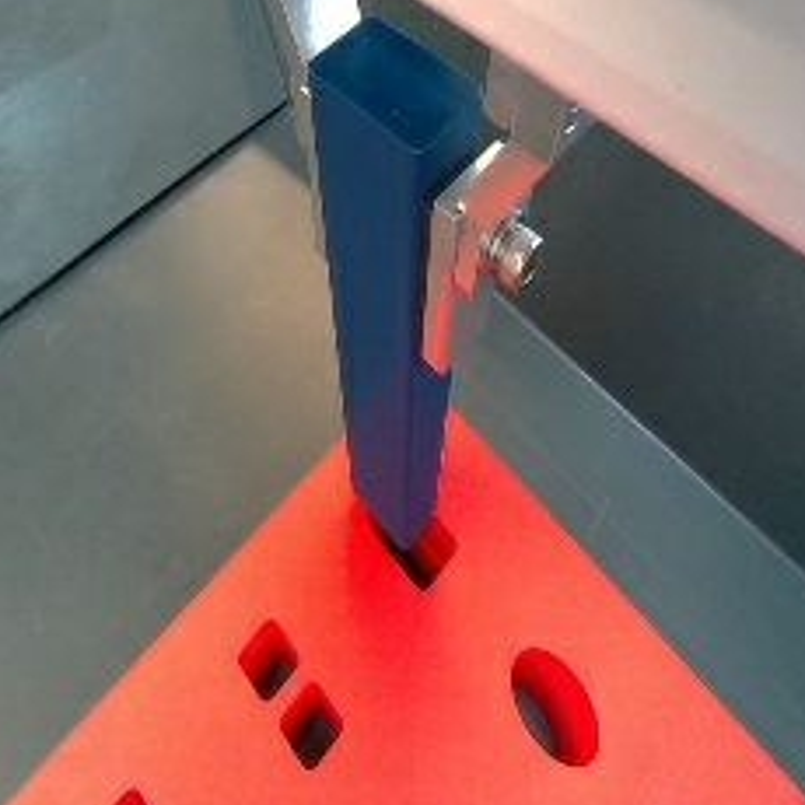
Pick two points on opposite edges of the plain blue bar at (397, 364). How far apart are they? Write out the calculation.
True span ≈ 14.7 cm
Edges: (397, 33), (397, 544)
Span in pixels = 544 - 33 = 511 px
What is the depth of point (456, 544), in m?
0.236
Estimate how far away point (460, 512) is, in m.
0.242
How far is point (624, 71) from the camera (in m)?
0.068
